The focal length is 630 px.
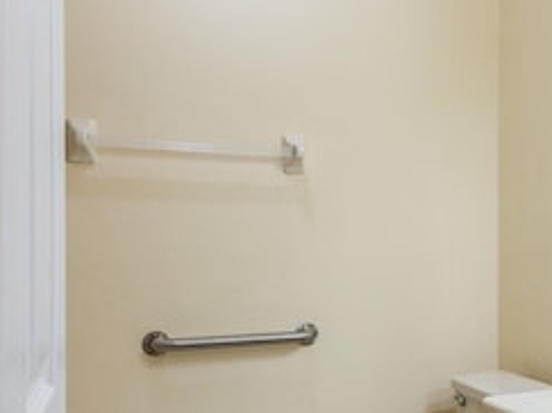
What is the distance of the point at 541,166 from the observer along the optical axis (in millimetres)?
1930

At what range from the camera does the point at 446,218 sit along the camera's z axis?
2.13 meters

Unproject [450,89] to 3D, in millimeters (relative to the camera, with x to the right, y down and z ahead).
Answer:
(617, -413, 2172)

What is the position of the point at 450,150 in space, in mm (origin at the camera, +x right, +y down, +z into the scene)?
(615, -198, 2156)

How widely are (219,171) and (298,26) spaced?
0.52 metres

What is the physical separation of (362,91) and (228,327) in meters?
0.86

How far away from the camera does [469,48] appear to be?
7.22ft

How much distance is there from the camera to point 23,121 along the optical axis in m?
0.60

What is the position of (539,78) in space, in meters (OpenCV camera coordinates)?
(0.86, -0.43, 1.97)

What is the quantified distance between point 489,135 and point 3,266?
196cm

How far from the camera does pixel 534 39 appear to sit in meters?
2.00

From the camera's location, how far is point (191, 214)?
1960mm

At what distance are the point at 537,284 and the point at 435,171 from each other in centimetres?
53

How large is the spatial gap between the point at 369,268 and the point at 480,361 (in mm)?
541

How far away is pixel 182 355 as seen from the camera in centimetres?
192

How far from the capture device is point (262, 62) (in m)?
2.03

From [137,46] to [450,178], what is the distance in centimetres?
104

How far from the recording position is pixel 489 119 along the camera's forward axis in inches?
86.5
